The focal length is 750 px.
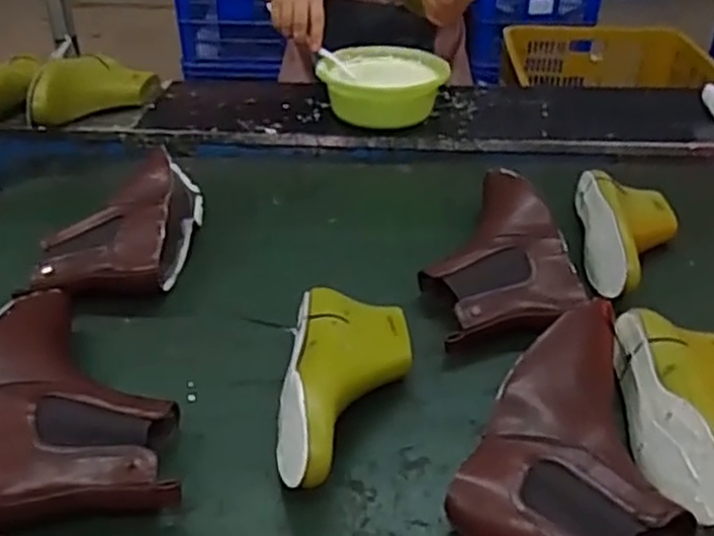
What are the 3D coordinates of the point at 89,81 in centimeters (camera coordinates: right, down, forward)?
(-39.1, -27.3, 109.2)

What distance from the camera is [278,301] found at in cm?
83.8

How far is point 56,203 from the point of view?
3.258 feet

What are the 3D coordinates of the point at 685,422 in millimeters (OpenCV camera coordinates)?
(255, 120, 580)

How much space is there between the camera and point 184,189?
972 millimetres

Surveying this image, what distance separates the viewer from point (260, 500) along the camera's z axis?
23.96 inches

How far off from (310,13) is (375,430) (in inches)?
26.58

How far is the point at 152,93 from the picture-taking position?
1.18 metres

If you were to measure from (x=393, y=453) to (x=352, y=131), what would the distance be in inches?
23.01

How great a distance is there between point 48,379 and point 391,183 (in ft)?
1.75

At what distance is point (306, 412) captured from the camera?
58.7 cm

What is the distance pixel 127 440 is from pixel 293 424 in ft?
0.44

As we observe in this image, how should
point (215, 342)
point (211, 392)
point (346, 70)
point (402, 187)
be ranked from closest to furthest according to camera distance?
point (211, 392), point (215, 342), point (402, 187), point (346, 70)

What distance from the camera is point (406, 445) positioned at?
65.7 centimetres

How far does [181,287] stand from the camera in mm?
850

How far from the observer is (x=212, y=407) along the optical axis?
2.282 ft

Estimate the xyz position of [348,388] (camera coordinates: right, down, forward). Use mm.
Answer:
(-7, 104, 642)

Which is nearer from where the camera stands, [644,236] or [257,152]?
[644,236]

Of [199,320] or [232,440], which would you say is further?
[199,320]

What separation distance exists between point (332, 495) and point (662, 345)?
0.33 meters

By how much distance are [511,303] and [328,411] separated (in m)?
0.24

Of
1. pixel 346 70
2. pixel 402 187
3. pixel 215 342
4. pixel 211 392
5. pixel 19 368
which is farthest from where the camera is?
pixel 346 70
